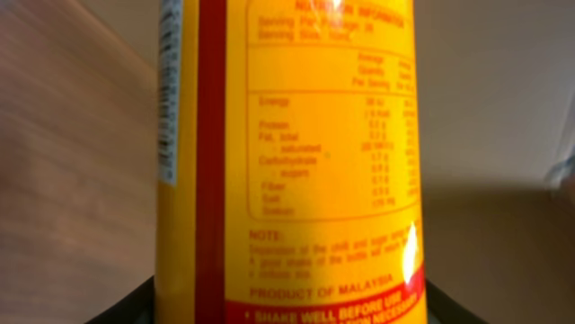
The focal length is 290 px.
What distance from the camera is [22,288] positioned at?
34.6cm

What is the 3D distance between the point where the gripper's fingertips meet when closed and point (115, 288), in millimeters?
450

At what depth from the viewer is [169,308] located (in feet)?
0.205

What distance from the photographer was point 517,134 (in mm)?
652

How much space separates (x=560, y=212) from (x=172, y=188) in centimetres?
108.4

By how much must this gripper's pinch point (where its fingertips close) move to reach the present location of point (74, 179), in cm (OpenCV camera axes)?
(-31.4, -0.9, 32.9)

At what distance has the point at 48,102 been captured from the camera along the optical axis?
1.389 ft

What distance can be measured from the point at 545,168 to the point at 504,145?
0.168 m

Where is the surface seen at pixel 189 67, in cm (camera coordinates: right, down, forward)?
(-2.2, -2.1, 6.3)

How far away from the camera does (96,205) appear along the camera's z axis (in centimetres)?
44.1

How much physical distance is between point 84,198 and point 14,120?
0.437ft

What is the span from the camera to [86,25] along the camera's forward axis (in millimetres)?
505

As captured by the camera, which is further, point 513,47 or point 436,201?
point 436,201

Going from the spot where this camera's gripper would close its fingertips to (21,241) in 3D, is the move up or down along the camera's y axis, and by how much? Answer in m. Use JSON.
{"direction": "down", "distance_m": 0.064}

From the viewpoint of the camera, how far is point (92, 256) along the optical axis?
1.375ft

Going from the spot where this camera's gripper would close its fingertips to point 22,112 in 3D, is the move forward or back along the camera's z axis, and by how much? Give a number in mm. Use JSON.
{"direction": "forward", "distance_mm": 298}

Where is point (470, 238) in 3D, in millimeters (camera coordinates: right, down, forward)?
(572, 239, 910)

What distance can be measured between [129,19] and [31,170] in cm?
31.3

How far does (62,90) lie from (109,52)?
12.4 cm

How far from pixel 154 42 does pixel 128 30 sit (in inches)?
1.97

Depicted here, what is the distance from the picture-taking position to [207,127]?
61mm

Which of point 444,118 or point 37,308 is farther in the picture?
point 444,118

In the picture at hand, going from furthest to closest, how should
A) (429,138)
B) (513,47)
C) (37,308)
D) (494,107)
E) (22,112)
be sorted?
(429,138) → (494,107) → (513,47) → (22,112) → (37,308)

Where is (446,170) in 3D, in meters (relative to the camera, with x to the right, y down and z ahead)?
(0.432, 0.021, 0.791)

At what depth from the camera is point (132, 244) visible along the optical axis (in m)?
0.473

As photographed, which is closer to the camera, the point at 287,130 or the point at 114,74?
the point at 287,130

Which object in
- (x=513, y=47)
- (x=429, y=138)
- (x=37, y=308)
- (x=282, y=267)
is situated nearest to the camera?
(x=282, y=267)
